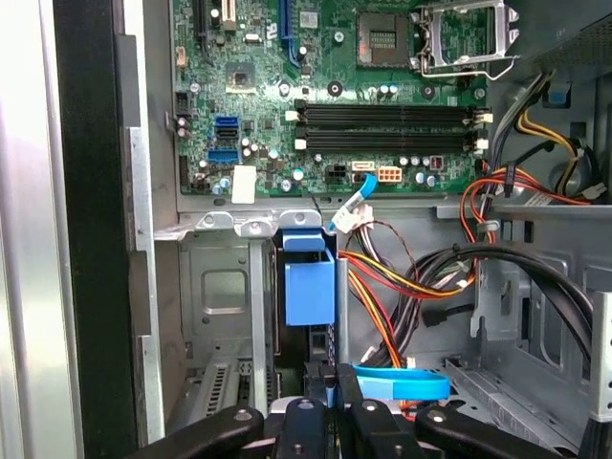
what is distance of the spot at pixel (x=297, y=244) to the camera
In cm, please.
The camera is 14.9 cm from the spot at pixel (x=297, y=244).
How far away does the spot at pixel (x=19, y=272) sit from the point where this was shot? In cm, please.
I'd estimate 29.2 cm.
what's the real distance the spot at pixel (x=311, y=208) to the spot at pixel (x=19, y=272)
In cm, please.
Looks like 23.3 cm.
